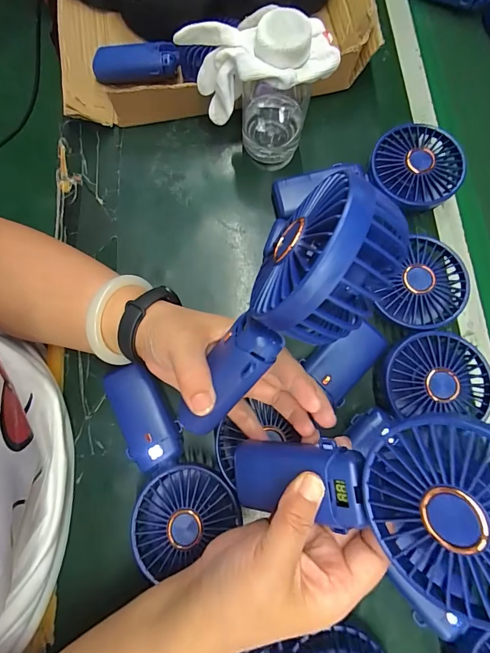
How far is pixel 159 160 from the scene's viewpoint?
1.276 feet

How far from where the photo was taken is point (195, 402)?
8.94 inches

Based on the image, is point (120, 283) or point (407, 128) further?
point (407, 128)

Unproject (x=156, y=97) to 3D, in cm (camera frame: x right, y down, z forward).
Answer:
(-9.3, -24.2, 35.3)

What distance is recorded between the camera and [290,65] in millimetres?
262

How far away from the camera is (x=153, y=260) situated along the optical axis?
0.39 m

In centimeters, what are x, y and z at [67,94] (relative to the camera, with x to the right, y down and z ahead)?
(-19.0, -25.0, 35.4)

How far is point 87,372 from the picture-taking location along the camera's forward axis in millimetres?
365

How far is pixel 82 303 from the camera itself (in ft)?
0.97

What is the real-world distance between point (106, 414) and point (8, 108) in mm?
1345

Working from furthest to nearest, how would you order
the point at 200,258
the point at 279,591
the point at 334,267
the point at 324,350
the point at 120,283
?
1. the point at 200,258
2. the point at 324,350
3. the point at 120,283
4. the point at 279,591
5. the point at 334,267

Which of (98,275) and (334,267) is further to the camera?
(98,275)

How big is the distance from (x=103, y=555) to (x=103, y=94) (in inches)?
18.21

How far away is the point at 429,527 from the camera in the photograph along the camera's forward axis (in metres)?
0.20

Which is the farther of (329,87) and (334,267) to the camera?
(329,87)

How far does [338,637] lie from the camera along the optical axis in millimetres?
327

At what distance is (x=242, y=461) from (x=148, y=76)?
0.40 metres

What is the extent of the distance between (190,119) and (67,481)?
392 millimetres

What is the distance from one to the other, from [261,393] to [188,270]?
162mm

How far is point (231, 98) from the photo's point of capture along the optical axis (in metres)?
0.30

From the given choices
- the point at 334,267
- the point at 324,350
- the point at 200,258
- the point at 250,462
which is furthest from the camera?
the point at 200,258

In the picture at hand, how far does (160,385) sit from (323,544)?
0.18m

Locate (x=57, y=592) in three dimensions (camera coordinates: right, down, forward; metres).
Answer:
(-0.163, 0.224, 0.345)
